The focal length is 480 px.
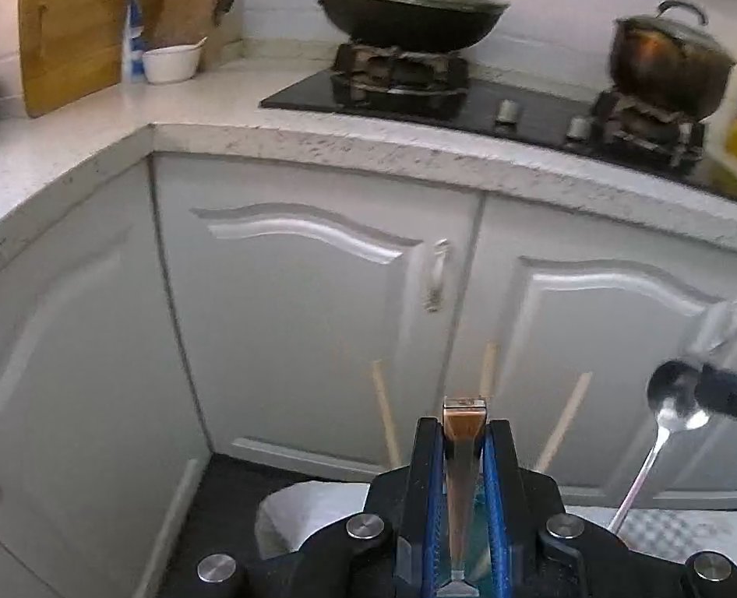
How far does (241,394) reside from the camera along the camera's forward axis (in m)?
0.855

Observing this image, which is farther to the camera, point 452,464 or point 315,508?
point 315,508

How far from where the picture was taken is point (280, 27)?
0.997 metres

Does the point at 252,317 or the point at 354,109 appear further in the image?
the point at 252,317

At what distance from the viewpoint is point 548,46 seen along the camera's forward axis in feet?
2.975

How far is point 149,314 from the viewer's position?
694mm

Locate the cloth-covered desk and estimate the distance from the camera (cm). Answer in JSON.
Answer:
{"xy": [669, 525], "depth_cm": 40.0}

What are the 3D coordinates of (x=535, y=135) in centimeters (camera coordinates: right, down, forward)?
(21.2, -21.9, 58.0)

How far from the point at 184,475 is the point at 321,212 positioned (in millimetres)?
609

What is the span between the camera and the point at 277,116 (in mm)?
573

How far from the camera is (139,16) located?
72.5 centimetres

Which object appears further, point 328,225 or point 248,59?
point 248,59

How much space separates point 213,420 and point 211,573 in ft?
3.033

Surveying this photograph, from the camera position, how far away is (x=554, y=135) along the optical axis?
0.593 m

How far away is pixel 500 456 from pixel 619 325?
61.6 cm

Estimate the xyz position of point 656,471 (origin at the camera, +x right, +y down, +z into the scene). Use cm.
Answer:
(57.0, 35.1, 79.8)

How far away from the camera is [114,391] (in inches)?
24.26

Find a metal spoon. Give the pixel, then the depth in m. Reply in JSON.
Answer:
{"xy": [671, 405], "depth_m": 0.204}

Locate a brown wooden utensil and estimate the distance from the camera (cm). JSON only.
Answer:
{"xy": [464, 427], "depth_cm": 11.5}

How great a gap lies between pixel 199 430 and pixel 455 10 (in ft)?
2.920
